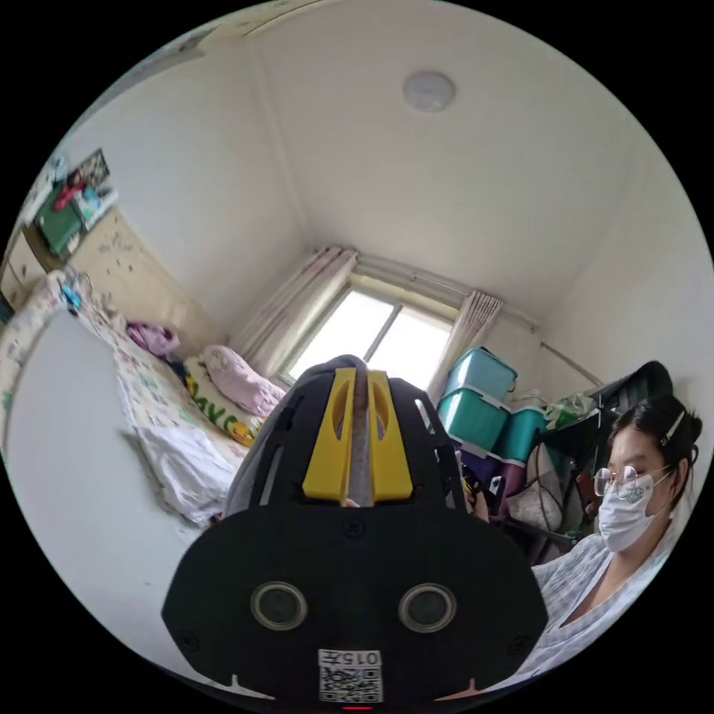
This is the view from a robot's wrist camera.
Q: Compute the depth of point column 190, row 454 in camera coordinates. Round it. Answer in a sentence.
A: The camera is 2 feet from point column 190, row 454.
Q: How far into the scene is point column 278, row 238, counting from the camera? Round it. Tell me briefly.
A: 9 feet from the camera.
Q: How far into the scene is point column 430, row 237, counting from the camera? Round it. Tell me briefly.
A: Roughly 8 feet.
